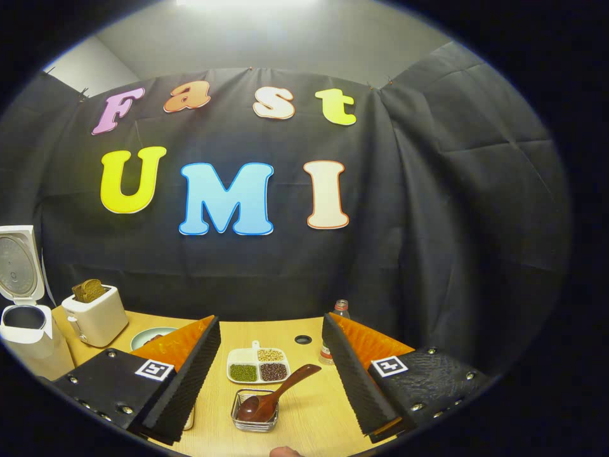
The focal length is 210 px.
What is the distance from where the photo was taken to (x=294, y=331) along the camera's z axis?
61.5 cm

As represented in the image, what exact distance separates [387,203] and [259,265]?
58.5 centimetres

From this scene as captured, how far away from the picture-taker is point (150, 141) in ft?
1.968

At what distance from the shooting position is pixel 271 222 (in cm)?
74.3

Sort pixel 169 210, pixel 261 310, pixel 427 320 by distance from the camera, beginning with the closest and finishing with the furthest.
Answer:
pixel 427 320 → pixel 169 210 → pixel 261 310

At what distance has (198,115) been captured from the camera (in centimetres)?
66.3

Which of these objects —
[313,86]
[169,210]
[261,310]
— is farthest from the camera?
[313,86]

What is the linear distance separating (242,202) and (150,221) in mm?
373

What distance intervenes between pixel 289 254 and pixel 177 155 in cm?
62.8

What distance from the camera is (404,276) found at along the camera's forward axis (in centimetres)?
71.1

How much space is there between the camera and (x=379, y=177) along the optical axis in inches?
32.23

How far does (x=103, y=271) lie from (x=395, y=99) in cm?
174.7

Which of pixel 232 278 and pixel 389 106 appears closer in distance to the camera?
pixel 232 278

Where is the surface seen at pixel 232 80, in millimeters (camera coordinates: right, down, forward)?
(-304, -831, 705)

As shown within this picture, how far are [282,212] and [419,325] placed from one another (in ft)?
2.275

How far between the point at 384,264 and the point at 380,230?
15.7 cm

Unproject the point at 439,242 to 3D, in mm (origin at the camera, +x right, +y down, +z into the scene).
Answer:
(489, 53, 616)

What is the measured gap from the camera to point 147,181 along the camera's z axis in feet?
1.974

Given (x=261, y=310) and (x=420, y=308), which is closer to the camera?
(x=420, y=308)

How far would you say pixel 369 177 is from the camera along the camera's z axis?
0.840 metres

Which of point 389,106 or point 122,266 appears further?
point 389,106

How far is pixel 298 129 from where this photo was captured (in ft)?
2.569

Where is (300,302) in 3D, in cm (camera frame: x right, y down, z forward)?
(-0.8, 33.4, 77.1)
